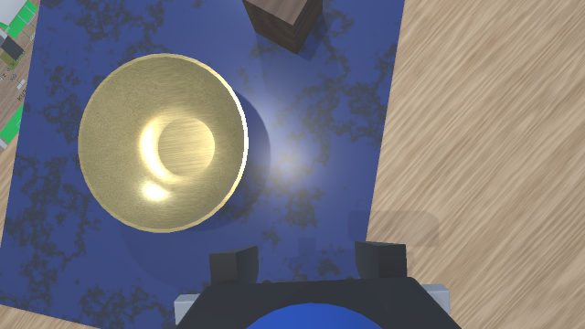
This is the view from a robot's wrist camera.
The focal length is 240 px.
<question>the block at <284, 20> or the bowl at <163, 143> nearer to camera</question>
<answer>The block is nearer the lens.</answer>
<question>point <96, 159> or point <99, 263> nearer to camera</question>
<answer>Point <96, 159> is nearer the lens.</answer>
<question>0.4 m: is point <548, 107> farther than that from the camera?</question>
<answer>no</answer>
